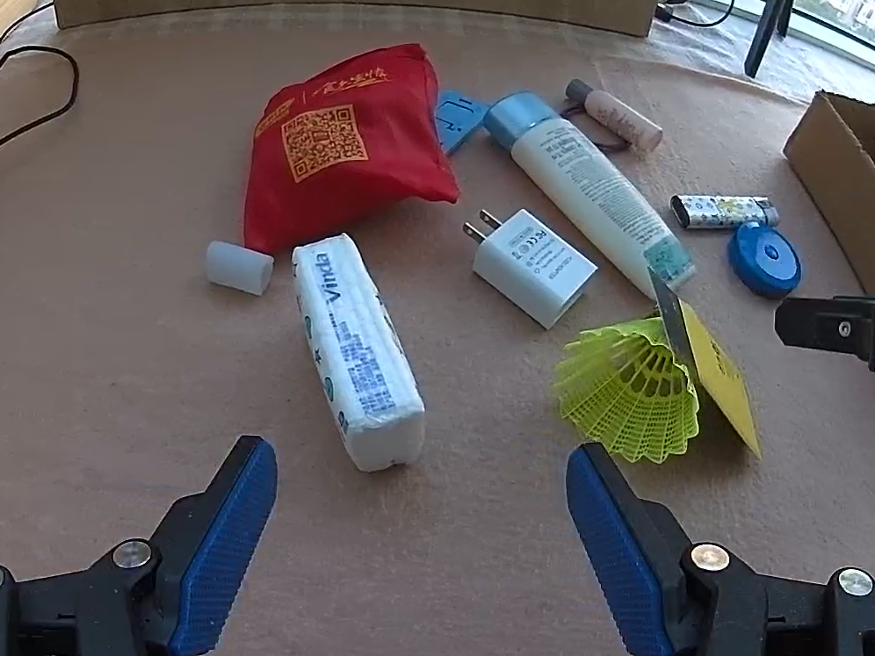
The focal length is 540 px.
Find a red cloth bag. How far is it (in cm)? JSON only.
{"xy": [347, 141], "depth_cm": 23.1}
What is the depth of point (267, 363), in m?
0.221
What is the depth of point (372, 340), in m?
0.173
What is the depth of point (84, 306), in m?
0.227
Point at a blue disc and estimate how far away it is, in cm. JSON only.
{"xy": [762, 256], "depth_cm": 26.3}
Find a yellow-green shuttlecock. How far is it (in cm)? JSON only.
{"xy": [620, 384], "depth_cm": 21.1}
